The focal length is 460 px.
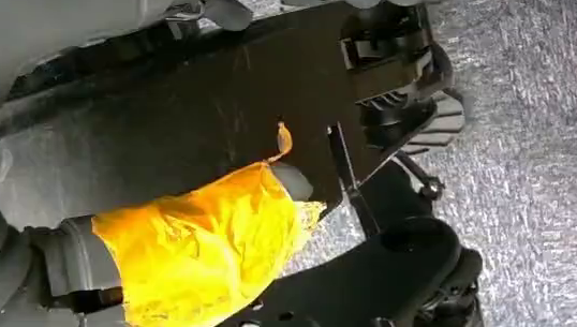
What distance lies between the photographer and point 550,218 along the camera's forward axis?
15.13 inches

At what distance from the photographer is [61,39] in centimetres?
8.1

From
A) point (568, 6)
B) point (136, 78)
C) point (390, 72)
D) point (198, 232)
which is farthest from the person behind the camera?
point (568, 6)

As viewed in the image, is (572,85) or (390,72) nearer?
(390,72)

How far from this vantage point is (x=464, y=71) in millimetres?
371

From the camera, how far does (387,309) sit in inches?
8.11

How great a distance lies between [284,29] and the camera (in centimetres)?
15.1

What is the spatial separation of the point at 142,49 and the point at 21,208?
0.052m

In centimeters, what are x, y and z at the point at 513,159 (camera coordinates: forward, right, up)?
(38.4, 19.0, 0.4)

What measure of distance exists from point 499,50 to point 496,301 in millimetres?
225

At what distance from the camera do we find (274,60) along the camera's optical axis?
0.491 ft

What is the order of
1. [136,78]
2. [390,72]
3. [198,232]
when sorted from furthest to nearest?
[390,72]
[136,78]
[198,232]

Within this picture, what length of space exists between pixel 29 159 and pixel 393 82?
0.125 m

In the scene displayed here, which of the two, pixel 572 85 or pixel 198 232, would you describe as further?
pixel 572 85

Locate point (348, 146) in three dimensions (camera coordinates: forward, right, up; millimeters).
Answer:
(172, 22, 7)

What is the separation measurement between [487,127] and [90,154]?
1.129ft

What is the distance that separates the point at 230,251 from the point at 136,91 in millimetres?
58

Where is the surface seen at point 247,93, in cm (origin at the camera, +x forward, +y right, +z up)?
(14.5, -1.3, 2.2)

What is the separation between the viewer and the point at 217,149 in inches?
5.53

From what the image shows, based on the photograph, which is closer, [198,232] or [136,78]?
[198,232]

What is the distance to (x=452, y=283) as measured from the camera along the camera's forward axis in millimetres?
220

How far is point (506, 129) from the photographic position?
377 millimetres

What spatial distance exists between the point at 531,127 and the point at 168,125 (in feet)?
1.091
